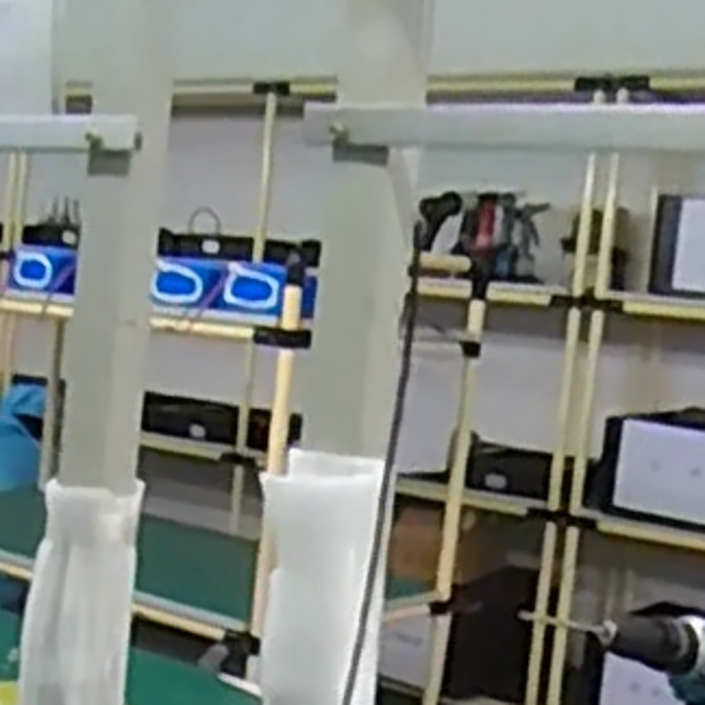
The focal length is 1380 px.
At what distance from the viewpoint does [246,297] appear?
2170 mm

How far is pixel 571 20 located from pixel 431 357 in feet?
5.117

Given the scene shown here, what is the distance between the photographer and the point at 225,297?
2.157 meters

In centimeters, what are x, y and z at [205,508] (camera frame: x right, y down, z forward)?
(-31.7, 33.5, 294.8)

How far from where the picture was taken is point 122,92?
3.350 ft

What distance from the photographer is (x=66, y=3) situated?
0.973 metres

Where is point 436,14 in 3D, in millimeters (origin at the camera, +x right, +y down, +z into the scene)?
(49, -203, 843)

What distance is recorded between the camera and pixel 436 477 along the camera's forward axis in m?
2.451

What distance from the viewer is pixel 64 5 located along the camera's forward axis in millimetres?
973

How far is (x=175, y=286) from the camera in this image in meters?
2.232

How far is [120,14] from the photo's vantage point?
0.997m

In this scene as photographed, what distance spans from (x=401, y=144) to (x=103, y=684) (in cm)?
41.8

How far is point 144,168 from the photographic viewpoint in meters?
0.960

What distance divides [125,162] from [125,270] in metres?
0.080

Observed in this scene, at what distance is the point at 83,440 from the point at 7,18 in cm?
31.6

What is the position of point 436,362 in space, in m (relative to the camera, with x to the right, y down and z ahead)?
(0.142, 0.018, 2.394)

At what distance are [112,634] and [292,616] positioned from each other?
182 mm
